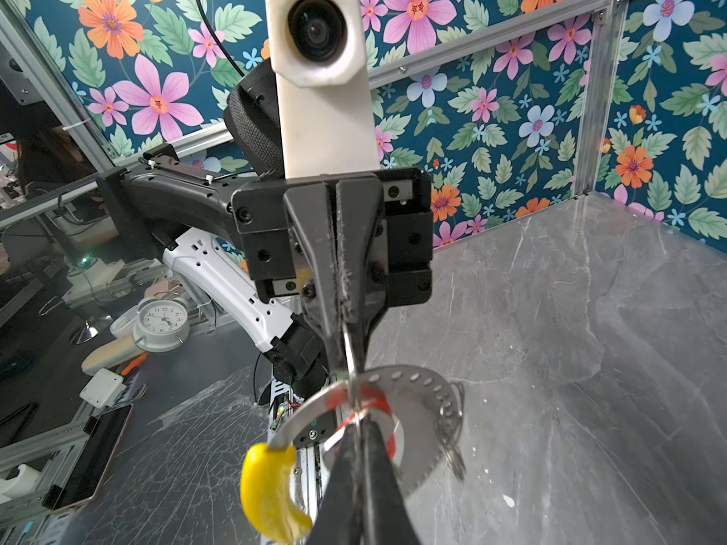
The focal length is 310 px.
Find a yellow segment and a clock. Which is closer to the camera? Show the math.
Yellow segment: at (277, 519), depth ≈ 9.5 cm
Clock: at (159, 332), depth ≈ 69.7 cm
Compare the depths: 9.5 < 69.7
Closer to the camera: yellow segment
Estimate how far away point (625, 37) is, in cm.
61.9
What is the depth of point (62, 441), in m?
0.603
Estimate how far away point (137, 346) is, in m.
0.713
